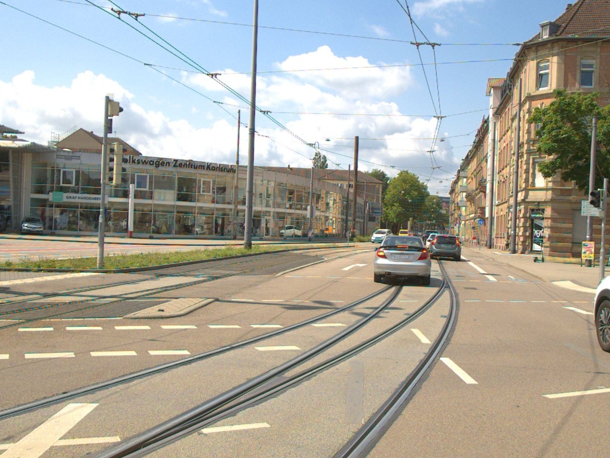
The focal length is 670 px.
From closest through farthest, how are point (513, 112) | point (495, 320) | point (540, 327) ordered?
point (540, 327), point (495, 320), point (513, 112)

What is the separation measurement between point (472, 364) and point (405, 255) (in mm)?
11473

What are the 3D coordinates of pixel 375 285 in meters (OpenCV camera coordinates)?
(1.90, 1.45, 17.94)

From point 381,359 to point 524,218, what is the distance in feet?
152

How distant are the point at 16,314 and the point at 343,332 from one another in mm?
5171

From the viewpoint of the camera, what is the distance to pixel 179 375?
6.65 metres

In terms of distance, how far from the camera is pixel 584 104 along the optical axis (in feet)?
132

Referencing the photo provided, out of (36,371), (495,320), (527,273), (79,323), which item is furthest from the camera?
(527,273)

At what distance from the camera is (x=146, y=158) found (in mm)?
63233

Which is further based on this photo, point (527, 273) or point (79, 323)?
point (527, 273)

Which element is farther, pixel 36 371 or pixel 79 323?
pixel 79 323

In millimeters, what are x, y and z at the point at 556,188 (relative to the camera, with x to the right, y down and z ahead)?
(18687, -2874, 49414)

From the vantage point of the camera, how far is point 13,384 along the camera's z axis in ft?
20.4

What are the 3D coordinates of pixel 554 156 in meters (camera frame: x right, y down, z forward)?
(15.89, -4.43, 42.39)

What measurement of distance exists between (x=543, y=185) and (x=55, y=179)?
42101 millimetres

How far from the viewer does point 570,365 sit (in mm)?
7696

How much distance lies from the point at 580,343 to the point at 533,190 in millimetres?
43848

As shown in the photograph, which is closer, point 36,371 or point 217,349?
point 36,371

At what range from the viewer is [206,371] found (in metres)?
6.96

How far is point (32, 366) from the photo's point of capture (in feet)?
23.1

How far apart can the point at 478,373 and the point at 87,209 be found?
58.8 m

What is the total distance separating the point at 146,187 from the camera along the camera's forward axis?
6324cm

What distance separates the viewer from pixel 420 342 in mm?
9204
